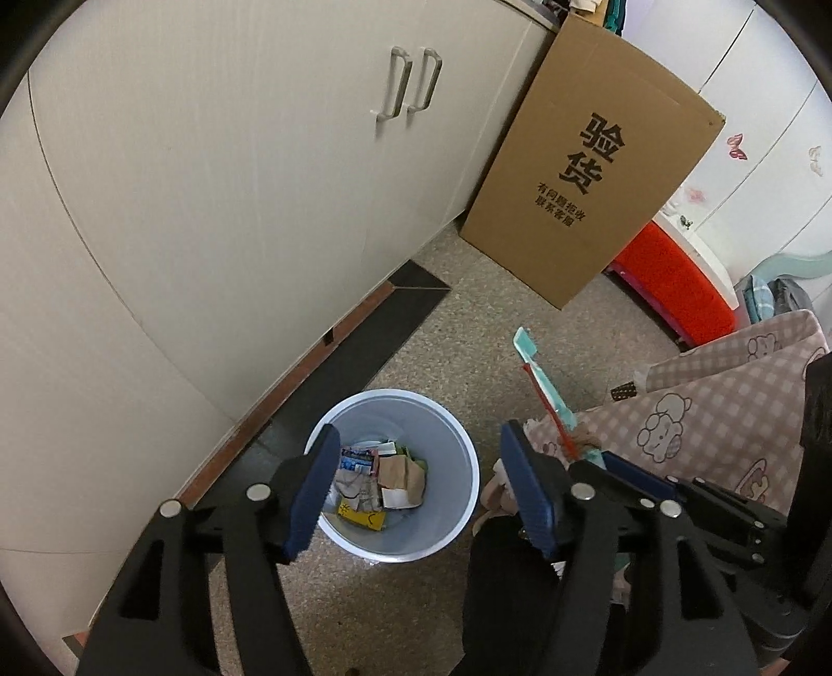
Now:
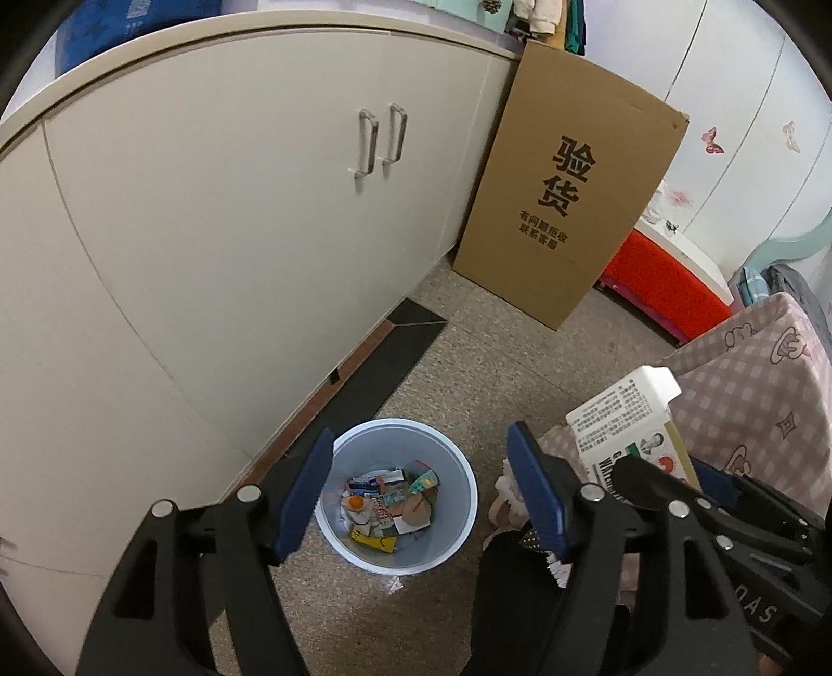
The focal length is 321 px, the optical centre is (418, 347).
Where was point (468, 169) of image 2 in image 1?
[490, 133]
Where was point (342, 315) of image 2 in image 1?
[344, 271]
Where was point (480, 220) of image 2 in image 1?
[495, 187]
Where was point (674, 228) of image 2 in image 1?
[687, 223]
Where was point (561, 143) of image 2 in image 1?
[590, 120]
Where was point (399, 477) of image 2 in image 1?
[392, 450]
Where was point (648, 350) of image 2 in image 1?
[649, 342]
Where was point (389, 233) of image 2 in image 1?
[404, 188]
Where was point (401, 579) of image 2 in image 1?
hidden
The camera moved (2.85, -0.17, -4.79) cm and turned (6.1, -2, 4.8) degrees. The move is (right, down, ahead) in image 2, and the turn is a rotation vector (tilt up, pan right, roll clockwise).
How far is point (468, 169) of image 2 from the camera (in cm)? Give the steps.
In image 1: (490, 133)
Lens distortion: too large to triangulate
Depth by eye: about 75.2 cm
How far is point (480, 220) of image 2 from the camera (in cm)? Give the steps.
In image 1: (495, 187)
Lens distortion: too large to triangulate
Depth by eye: about 92.1 cm
